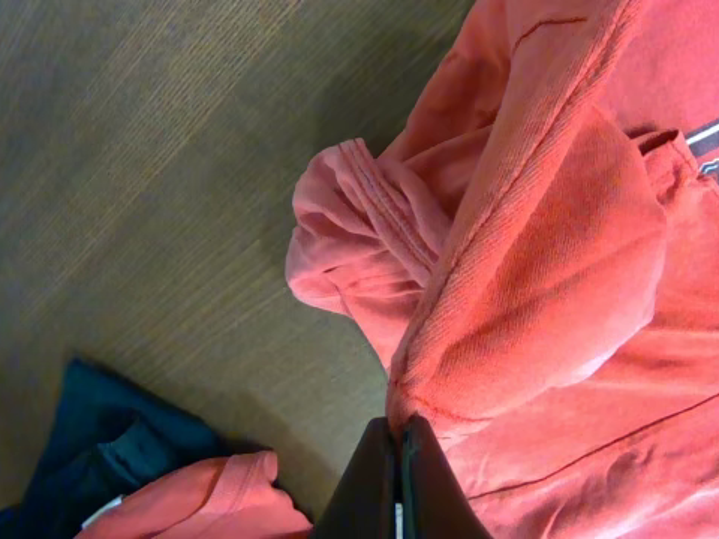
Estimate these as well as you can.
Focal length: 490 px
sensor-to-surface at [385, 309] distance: 25.7 cm.
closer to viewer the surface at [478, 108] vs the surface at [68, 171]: The surface at [478, 108].
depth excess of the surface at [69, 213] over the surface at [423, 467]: 27.1 cm.
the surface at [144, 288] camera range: 33.9 cm.
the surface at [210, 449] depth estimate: 34.7 cm.
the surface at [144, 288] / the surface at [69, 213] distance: 7.1 cm.
